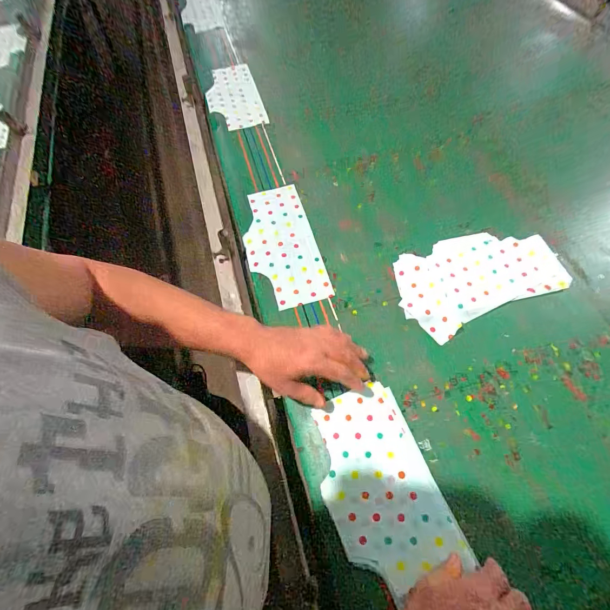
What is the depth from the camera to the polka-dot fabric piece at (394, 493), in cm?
47.2
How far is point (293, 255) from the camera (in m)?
0.663
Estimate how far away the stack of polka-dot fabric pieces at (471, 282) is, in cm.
60.8
